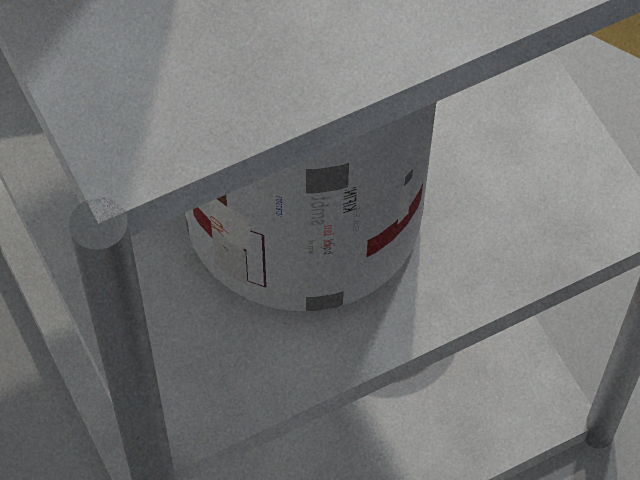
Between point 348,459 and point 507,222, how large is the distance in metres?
0.19

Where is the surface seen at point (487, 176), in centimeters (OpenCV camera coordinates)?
(6.1, -2.3, 65.0)

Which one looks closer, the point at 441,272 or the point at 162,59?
the point at 162,59

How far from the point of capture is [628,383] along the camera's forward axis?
744mm

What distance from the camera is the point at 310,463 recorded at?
0.79 m

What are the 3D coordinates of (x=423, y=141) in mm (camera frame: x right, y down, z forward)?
(33, -31, 561)

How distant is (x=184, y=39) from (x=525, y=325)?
0.40m

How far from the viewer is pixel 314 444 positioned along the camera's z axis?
0.80 metres

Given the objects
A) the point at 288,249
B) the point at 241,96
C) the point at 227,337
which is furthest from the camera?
the point at 227,337

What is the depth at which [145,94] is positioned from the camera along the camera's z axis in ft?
1.48

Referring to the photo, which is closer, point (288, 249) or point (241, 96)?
point (241, 96)

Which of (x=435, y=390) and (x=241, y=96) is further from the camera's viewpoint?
(x=435, y=390)

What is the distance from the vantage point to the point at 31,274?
834mm

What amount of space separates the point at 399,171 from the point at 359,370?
89mm

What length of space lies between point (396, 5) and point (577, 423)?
1.247 feet

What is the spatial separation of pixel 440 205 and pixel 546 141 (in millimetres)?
48

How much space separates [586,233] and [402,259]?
0.07 meters

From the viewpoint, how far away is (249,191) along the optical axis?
54.9 cm

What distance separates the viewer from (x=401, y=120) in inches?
20.77

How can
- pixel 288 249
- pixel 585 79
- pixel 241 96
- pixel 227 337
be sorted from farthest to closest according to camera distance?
pixel 585 79
pixel 227 337
pixel 288 249
pixel 241 96

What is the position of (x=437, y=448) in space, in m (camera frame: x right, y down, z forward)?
(0.052, 0.093, 0.796)

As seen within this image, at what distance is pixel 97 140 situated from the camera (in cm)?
44.4

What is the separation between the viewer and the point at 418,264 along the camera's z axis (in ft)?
2.08
